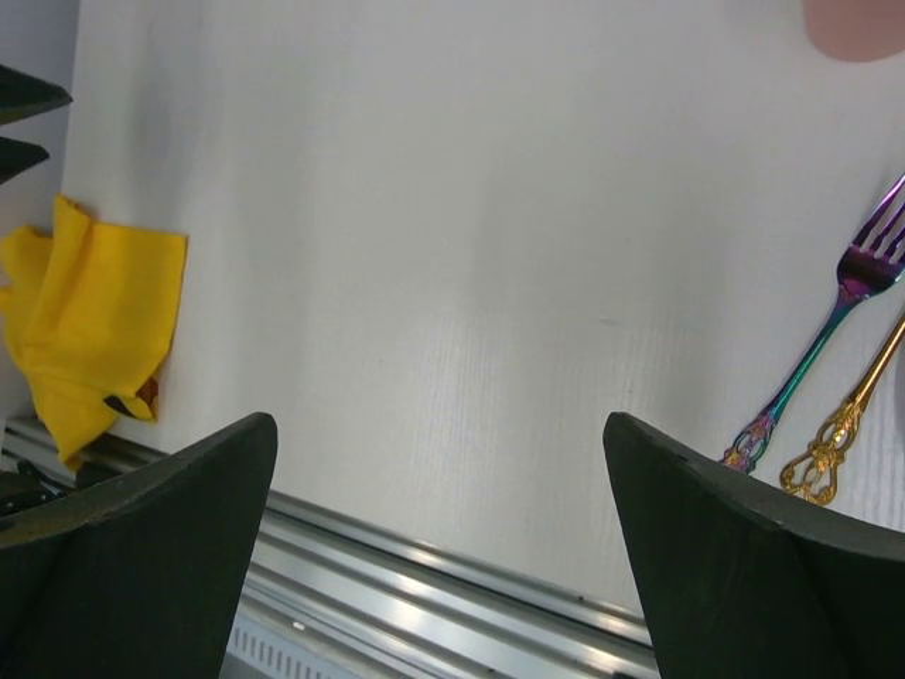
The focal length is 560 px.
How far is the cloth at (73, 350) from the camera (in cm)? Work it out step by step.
Actual size ≈ 25.0 cm
Endpoints: (54, 438), (101, 223)
Apparent size = √((101 − 54)² + (438 − 223)²) = 220 px
Depth = focal length × actual size ÷ apparent size = 560 × 25.0 ÷ 220 = 63.6 cm
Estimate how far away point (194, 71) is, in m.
0.567
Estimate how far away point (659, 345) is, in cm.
32.8
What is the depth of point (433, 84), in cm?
41.6
